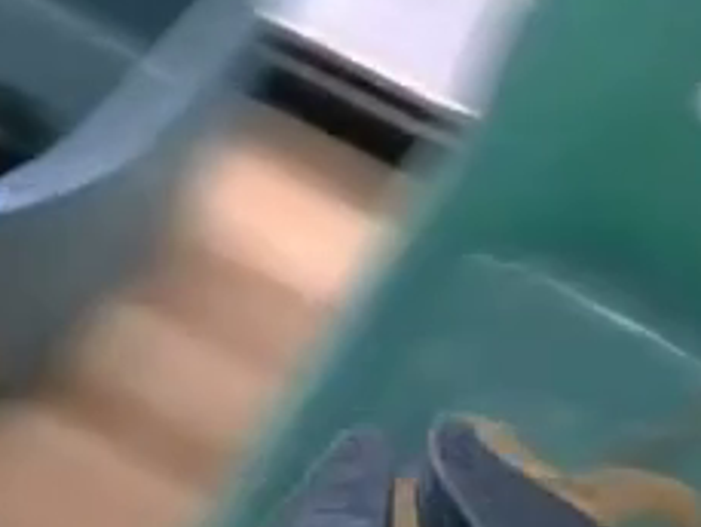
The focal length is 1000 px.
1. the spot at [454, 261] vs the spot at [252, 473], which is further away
spot at [454, 261]
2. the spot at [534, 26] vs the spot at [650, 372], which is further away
spot at [650, 372]
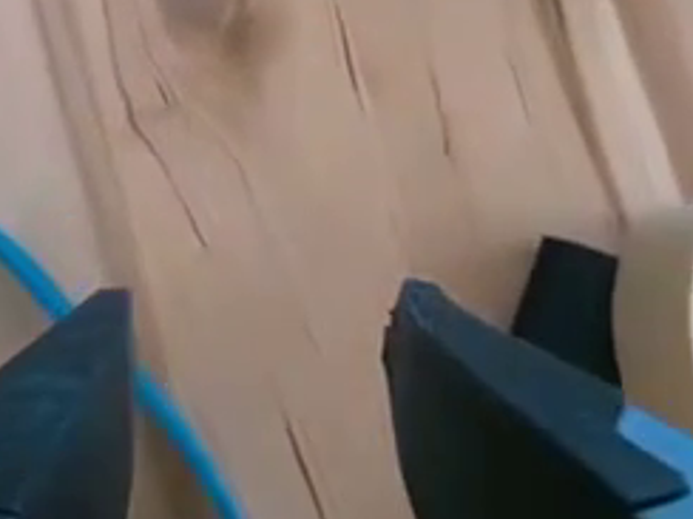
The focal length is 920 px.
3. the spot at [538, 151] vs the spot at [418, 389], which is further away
spot at [538, 151]
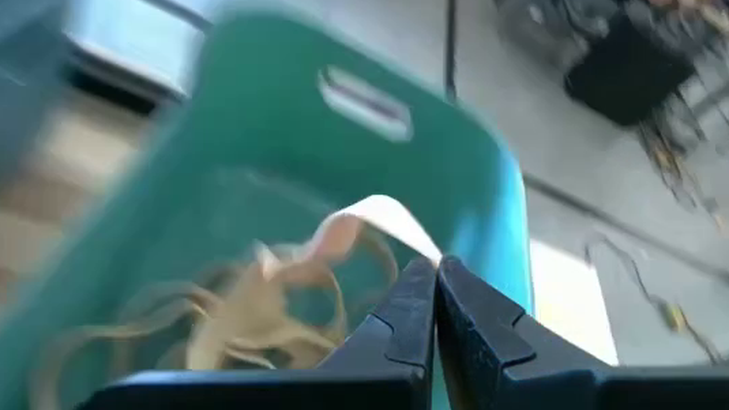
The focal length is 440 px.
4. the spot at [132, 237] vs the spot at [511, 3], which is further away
spot at [511, 3]
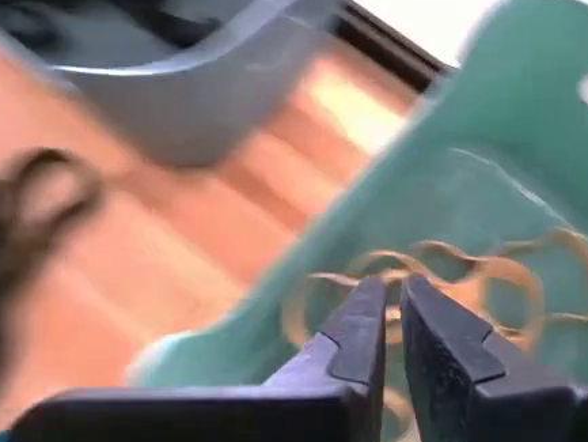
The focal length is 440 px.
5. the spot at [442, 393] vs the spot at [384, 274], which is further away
spot at [384, 274]
